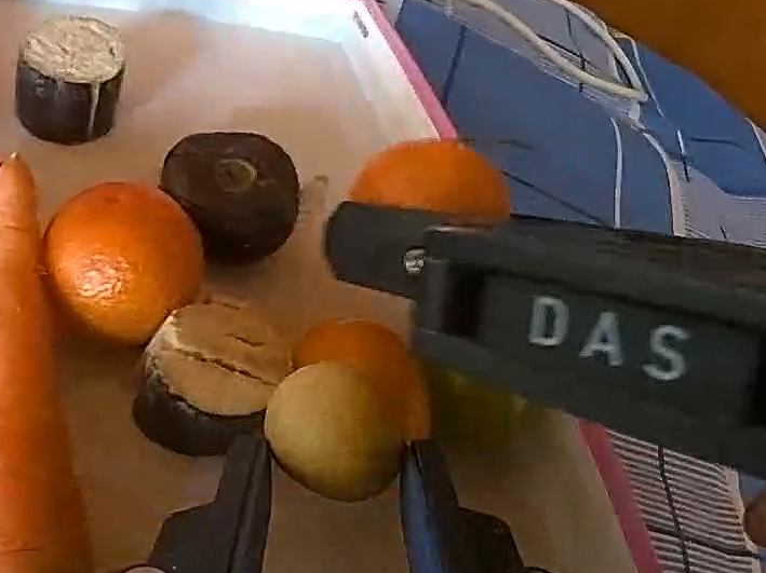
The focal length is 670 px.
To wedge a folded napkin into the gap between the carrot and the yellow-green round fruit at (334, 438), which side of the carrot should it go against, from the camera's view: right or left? right
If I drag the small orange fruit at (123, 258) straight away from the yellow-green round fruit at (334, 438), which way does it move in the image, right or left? left
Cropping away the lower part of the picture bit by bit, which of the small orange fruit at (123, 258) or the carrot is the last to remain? the small orange fruit
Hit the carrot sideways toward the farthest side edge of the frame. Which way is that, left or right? right
